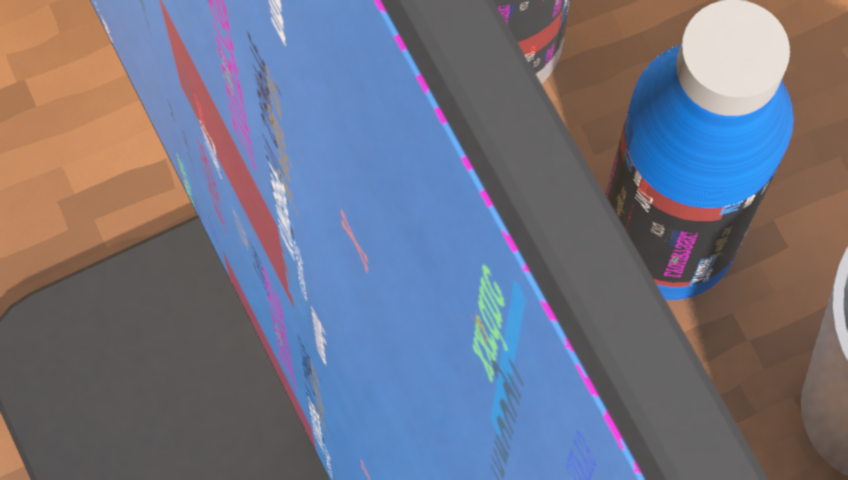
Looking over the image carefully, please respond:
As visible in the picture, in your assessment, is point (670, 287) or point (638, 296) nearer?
point (638, 296)

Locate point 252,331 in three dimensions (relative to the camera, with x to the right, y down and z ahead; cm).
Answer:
(-5.8, 3.1, 68.1)

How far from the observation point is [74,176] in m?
0.710

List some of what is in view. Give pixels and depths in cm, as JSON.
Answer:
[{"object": "bottle", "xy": [703, 145], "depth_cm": 58.3}]

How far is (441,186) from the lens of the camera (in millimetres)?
210

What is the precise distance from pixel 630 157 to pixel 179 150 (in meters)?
0.154

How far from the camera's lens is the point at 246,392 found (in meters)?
0.674

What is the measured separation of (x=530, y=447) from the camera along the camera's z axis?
9.03 inches

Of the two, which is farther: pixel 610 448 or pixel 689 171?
pixel 689 171

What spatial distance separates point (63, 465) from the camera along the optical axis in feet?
2.181

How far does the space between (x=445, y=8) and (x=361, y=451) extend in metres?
0.246

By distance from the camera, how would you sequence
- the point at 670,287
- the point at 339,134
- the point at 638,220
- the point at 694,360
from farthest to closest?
1. the point at 670,287
2. the point at 638,220
3. the point at 339,134
4. the point at 694,360

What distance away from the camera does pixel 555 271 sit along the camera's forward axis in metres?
0.181

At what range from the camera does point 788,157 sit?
716mm

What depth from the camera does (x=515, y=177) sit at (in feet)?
0.603

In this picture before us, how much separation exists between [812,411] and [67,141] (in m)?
0.276

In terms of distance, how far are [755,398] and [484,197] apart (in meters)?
0.508

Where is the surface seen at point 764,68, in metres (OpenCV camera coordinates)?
(0.095, -0.048, 0.559)
